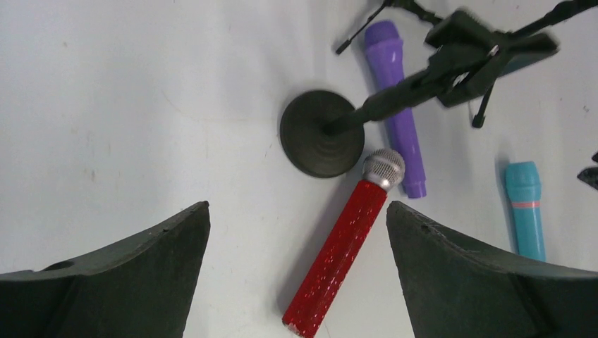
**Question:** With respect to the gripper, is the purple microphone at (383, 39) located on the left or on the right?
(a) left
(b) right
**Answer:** b

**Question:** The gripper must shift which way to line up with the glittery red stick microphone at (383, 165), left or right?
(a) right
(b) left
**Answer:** a

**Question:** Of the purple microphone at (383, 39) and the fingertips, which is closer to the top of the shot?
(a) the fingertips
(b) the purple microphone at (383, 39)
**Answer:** b

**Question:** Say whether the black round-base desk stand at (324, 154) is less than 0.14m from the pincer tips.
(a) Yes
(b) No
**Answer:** b

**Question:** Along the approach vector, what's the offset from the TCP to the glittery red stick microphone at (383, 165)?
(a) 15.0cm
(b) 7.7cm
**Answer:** a

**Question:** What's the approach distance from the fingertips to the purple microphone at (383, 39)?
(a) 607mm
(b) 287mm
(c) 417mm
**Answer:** b

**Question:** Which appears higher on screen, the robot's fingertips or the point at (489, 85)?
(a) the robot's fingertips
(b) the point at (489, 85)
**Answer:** b

